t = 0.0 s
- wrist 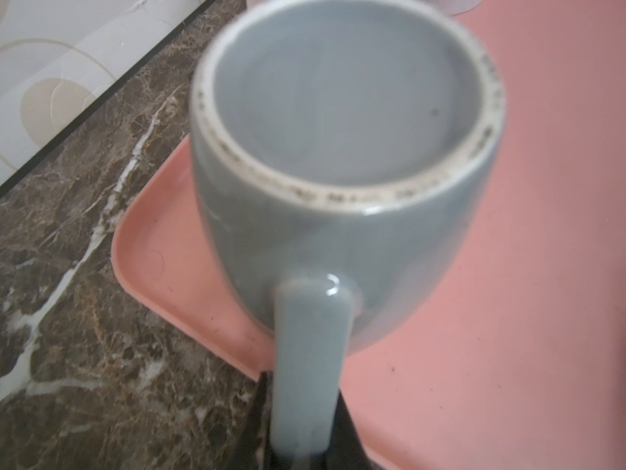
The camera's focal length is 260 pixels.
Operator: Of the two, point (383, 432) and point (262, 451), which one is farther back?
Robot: Point (383, 432)
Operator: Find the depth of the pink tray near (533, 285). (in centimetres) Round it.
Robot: Roughly 14 cm
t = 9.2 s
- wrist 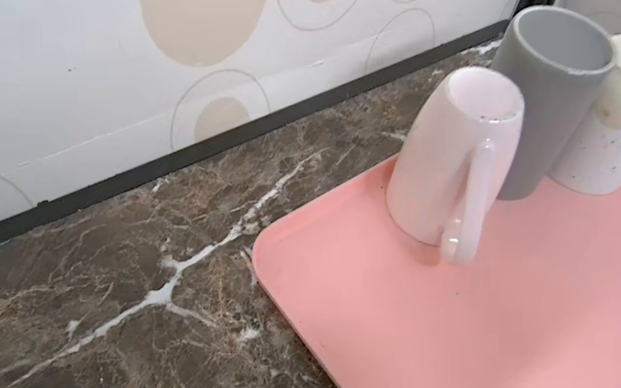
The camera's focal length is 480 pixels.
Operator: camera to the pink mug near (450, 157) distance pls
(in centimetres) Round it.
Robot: Roughly 32 cm
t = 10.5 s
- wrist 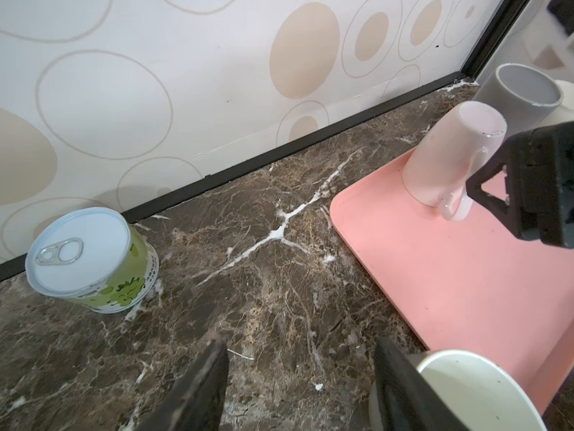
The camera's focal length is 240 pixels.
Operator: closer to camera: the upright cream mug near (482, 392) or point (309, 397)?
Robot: The upright cream mug near (482, 392)
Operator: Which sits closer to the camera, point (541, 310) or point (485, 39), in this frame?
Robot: Point (541, 310)
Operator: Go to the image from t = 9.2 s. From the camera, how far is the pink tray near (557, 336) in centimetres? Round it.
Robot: Roughly 33 cm
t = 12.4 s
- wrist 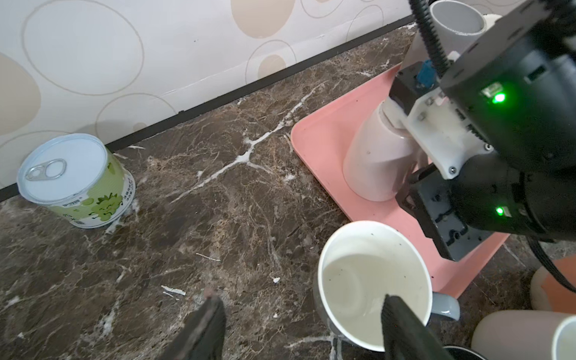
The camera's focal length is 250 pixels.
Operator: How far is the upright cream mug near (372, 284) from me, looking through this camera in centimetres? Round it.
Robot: Roughly 26 cm
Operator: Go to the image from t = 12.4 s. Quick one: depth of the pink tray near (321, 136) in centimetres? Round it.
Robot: Roughly 36 cm
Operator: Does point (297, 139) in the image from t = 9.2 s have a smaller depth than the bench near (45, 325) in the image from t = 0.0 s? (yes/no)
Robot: No
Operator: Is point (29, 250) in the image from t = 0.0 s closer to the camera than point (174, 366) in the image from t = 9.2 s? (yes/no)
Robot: Yes
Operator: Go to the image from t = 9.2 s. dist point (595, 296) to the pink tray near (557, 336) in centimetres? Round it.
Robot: Roughly 5 cm
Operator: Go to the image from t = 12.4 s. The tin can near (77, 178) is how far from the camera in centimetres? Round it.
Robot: Roughly 26 cm
